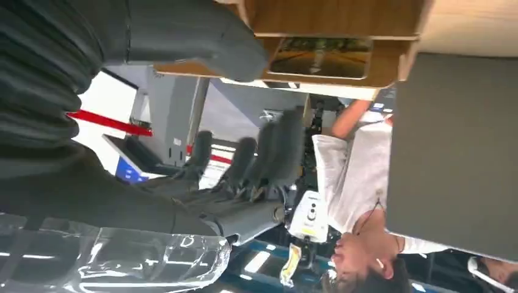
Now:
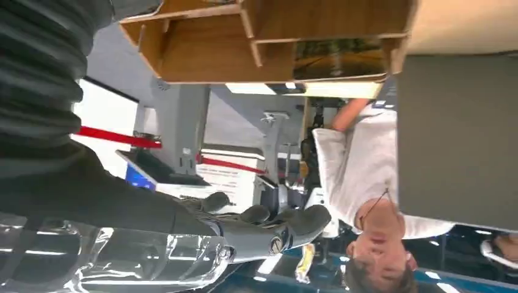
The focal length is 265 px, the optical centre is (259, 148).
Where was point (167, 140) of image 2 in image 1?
[157, 129]
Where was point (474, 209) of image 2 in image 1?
[472, 233]
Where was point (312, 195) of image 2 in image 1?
[304, 196]
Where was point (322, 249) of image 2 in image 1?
[309, 253]
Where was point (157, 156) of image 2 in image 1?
[145, 144]
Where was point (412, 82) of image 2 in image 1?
[413, 83]
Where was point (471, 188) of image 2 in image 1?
[471, 208]
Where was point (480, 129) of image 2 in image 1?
[486, 141]
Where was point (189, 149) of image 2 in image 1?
[180, 140]
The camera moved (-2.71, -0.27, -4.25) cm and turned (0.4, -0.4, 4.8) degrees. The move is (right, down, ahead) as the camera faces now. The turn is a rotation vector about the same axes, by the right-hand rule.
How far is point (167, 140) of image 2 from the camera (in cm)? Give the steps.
Match in image 1: (157, 129)
Lens distortion: small
With the camera's turn undone = (157, 129) rotated by (-0.4, 0.4, -4.8) degrees = (158, 139)
Disparity in x = 158 - 167 = -9 px, too small to triangulate
Depth: about 137.1 cm
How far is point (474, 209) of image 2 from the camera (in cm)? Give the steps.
Match in image 1: (472, 233)
Lens distortion: small
With the camera's turn undone = (472, 233) rotated by (-0.4, 0.4, -4.8) degrees = (482, 217)
Disparity in x = 482 - 474 = 8 px, too small to triangulate
Depth: about 28.7 cm
